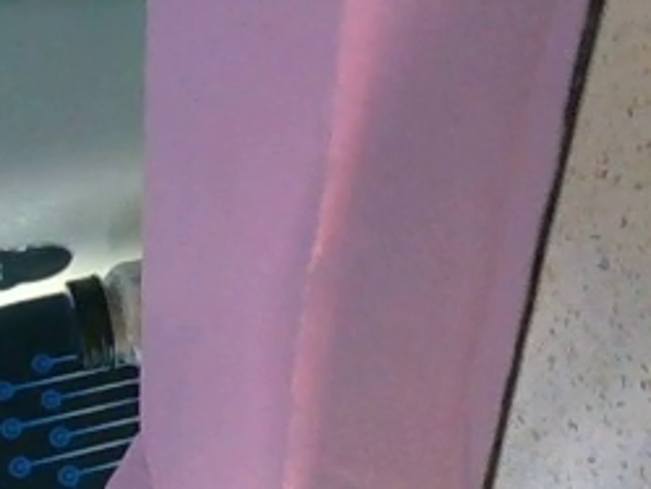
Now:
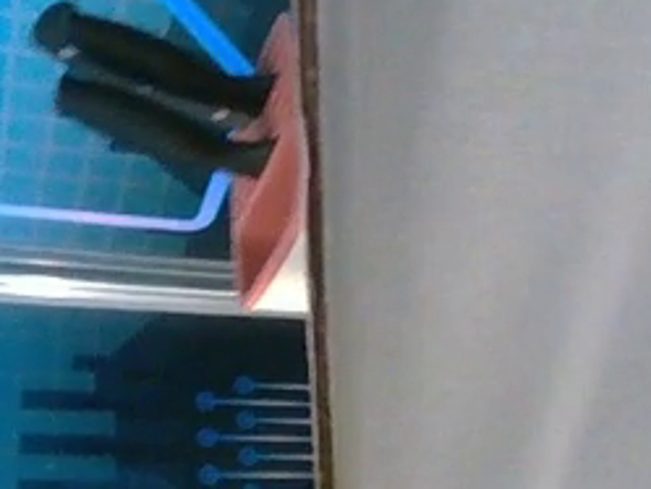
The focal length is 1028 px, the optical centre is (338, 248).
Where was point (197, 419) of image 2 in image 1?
out of view
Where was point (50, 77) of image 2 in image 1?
out of view
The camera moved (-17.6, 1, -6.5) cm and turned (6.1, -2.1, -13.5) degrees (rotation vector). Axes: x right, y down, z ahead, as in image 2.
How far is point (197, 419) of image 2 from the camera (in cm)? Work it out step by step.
Match in image 1: out of view, so can't triangulate
Estimated depth: about 97.5 cm
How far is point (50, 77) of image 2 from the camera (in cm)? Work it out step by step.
Match in image 1: out of view, so can't triangulate
Estimated depth: about 77.9 cm
